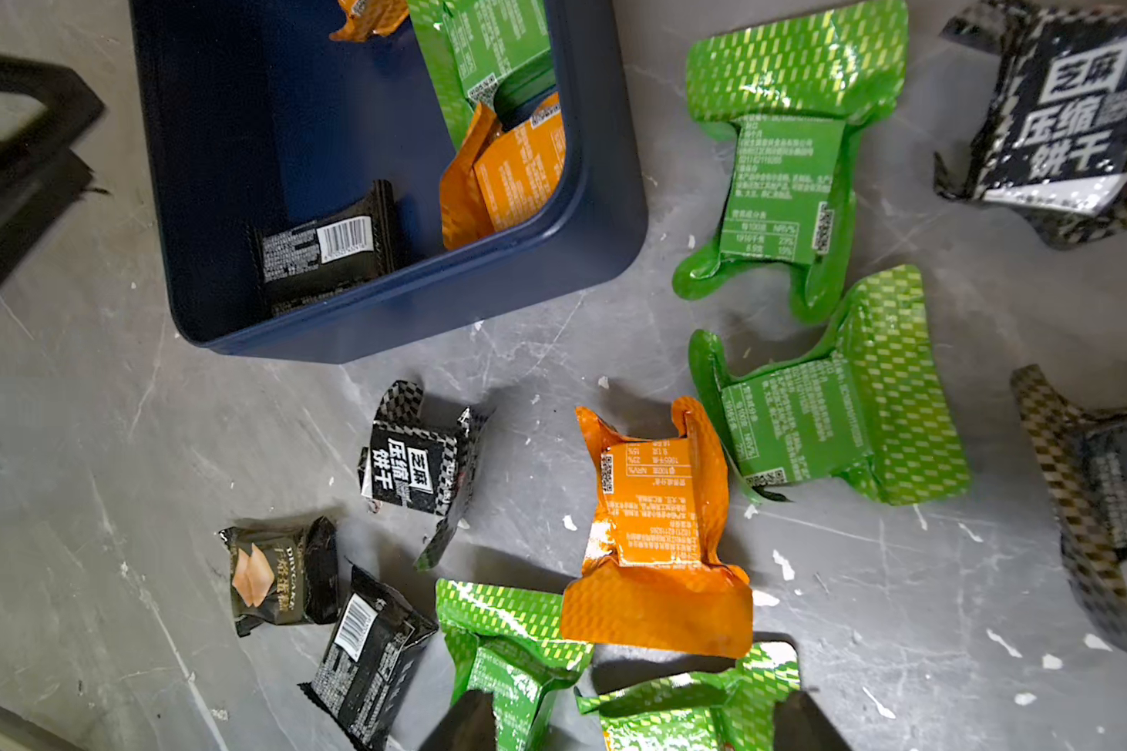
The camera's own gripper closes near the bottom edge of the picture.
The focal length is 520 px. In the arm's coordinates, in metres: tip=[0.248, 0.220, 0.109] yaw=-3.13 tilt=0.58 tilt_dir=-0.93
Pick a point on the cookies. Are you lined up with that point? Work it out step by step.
Cookies: pixel (654, 534)
Where the gripper would land: (721, 575)
Gap right in the image: about -0.022 m
Gap up in the image: about 0.013 m
Image right, in the arm's axes = (cos(yaw), sin(yaw)) = (cos(-3.13), sin(-3.13)) = (-1.000, -0.012)
Image up, in the arm's axes = (-sin(yaw), cos(yaw)) = (0.012, -1.000)
Move = gap right * image right + gap up * image up = -0.022 * (-1.000, -0.012) + 0.013 * (0.012, -1.000) = (0.022, -0.013) m
Goal = tip + move = (0.248, 0.220) + (0.022, -0.013) = (0.270, 0.207) m
Length of the move = sqrt(0.022^2 + (-0.013)^2) = 0.026 m
Lined up (within 0.02 m)? 0.026 >= 0.02, so no
